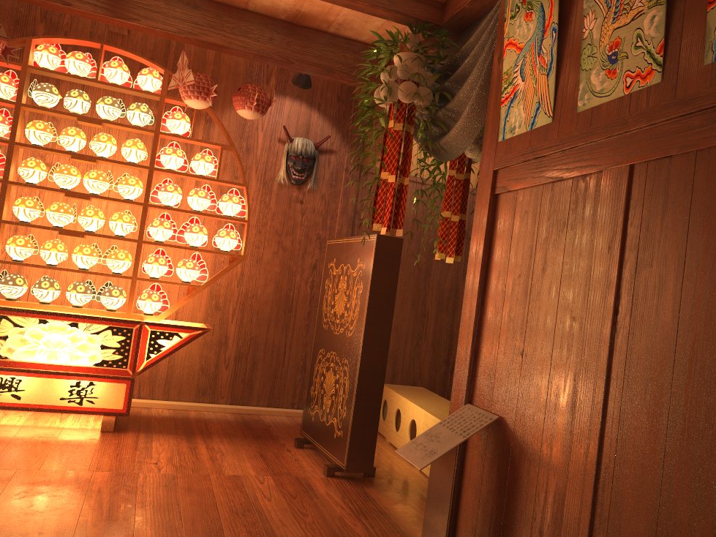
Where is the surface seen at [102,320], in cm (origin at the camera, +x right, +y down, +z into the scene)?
(-143, 29, 375)

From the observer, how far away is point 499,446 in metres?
2.31

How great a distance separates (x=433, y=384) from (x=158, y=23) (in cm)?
322

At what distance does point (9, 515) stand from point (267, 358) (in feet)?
8.09

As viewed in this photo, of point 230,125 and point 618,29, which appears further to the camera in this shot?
point 230,125

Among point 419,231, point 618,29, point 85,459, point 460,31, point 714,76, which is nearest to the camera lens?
point 714,76

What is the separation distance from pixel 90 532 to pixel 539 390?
5.30 ft

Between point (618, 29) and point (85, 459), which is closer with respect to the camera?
point (618, 29)

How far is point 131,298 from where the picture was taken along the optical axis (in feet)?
12.8

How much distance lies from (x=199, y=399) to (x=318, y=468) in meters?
1.51

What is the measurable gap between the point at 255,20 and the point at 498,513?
3096mm

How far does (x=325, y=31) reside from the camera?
13.3 ft

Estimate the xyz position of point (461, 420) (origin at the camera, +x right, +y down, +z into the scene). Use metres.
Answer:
(0.40, 0.58, 2.44)

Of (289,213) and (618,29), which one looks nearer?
(618,29)

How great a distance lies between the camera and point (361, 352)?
10.7 feet

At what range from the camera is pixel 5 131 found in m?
3.76

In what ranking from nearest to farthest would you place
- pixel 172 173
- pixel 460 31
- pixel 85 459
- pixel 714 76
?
pixel 714 76
pixel 85 459
pixel 460 31
pixel 172 173

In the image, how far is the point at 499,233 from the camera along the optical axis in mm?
2526

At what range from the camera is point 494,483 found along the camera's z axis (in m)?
2.31

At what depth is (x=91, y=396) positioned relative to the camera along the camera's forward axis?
3736 millimetres

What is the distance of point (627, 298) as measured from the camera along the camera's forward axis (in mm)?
1772

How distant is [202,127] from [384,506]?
2.95 metres

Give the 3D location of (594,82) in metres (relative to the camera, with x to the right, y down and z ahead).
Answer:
(0.75, -0.59, 2.00)
